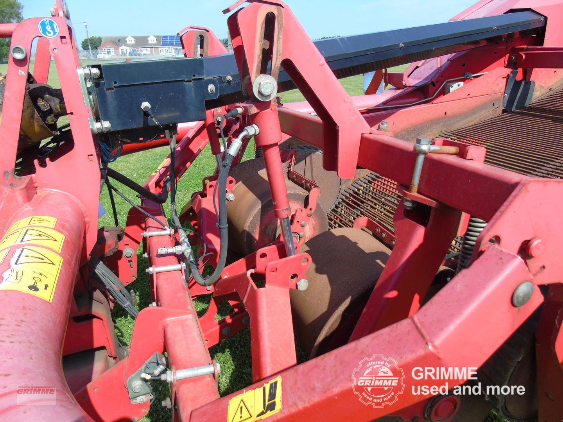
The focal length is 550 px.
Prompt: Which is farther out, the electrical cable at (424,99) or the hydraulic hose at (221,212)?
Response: Of the two, the electrical cable at (424,99) and the hydraulic hose at (221,212), the farther is the electrical cable.

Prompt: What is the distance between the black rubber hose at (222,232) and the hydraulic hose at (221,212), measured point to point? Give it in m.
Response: The distance separating the black rubber hose at (222,232) and the hydraulic hose at (221,212) is roughly 0.06 meters.

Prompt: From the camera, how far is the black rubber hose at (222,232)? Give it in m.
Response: The black rubber hose at (222,232) lies at roughly 1.55 meters from the camera.

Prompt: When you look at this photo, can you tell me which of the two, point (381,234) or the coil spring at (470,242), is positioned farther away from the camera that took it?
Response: Between point (381,234) and the coil spring at (470,242), the one lying at greater depth is point (381,234).

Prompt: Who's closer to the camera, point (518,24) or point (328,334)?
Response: Of point (518,24) and point (328,334), nearest the camera position is point (328,334).

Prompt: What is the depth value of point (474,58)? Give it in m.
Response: The distance from the camera to point (474,58) is 2.31 meters.

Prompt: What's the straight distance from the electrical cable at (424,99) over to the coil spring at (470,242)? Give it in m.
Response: The direct distance between the electrical cable at (424,99) and the coil spring at (470,242) works out to 1.20 meters.

